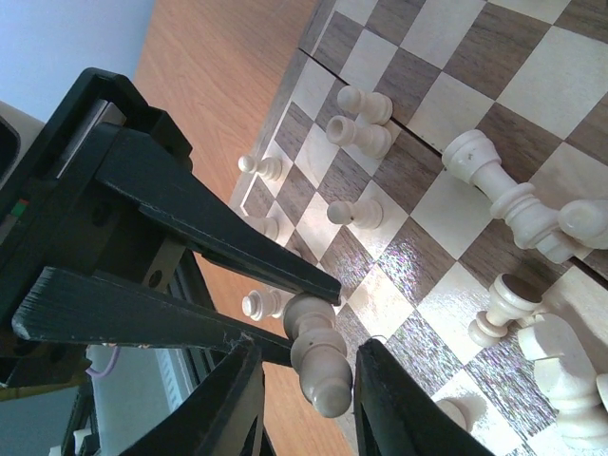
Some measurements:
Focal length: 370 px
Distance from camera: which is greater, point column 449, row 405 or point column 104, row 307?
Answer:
Point column 449, row 405 is deeper.
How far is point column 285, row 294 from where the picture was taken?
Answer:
Point column 285, row 294 sits about 20 cm away.
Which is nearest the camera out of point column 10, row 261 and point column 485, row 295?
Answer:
Going with point column 10, row 261.
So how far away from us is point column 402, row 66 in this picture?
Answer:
Its depth is about 18 cm.
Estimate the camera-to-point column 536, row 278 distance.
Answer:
Around 13 cm.
